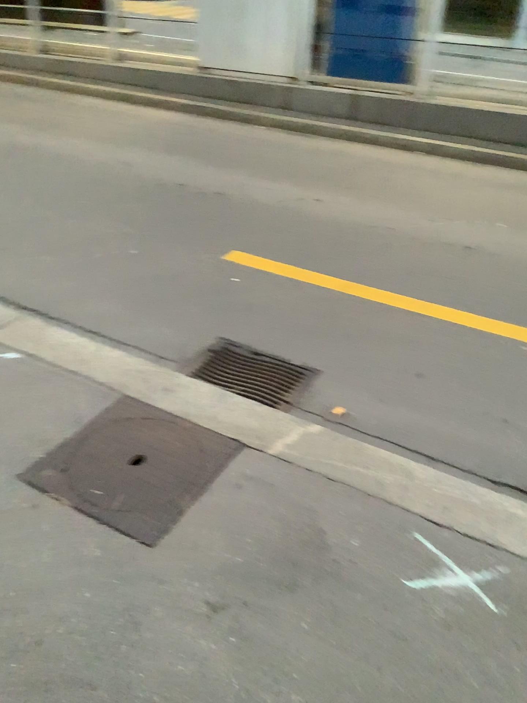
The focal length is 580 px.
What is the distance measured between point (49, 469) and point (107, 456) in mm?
184

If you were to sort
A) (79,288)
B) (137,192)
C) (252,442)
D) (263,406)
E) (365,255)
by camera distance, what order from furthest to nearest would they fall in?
(137,192), (365,255), (79,288), (263,406), (252,442)

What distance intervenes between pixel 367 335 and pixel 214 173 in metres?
2.61

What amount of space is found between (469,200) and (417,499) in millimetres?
3484

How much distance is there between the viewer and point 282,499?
1815 millimetres

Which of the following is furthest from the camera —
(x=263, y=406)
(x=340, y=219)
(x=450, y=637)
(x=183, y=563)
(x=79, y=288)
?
(x=340, y=219)

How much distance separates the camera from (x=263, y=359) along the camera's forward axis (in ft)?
8.82

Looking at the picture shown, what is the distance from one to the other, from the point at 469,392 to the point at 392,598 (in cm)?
122

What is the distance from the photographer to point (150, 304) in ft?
9.99

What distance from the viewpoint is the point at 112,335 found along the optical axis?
276cm

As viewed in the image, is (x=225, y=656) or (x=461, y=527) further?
(x=461, y=527)

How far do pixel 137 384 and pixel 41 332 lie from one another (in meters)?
0.69

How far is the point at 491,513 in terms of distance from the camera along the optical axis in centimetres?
183

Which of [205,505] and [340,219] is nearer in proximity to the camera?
[205,505]

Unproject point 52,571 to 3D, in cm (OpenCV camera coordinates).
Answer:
(-55, 60, 152)

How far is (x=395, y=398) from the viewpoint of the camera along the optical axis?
247 cm

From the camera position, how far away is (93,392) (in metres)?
2.22

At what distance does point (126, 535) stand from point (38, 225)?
2916 mm

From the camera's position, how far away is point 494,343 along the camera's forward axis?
2873 millimetres

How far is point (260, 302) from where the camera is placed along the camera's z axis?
313 centimetres

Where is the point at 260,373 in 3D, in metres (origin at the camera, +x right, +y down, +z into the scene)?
(-0.01, 0.13, 2.59)

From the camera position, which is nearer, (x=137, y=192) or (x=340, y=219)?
(x=340, y=219)

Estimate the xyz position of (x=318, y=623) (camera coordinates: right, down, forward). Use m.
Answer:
(0.14, 0.70, 1.45)
